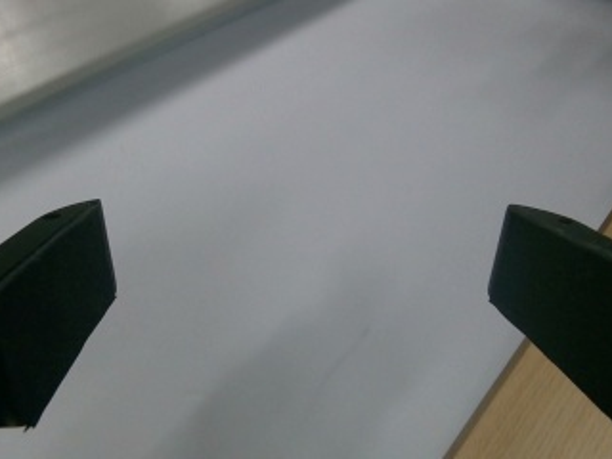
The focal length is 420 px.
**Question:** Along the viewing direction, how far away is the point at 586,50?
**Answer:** 29.3 centimetres.

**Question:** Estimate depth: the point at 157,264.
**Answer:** 17.3 centimetres.

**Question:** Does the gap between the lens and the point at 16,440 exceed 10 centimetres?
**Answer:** Yes.

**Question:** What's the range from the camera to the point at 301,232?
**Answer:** 18.9 centimetres.

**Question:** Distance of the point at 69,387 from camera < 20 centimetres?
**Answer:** Yes.

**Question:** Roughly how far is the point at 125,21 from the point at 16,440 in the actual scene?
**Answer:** 24.5 centimetres.

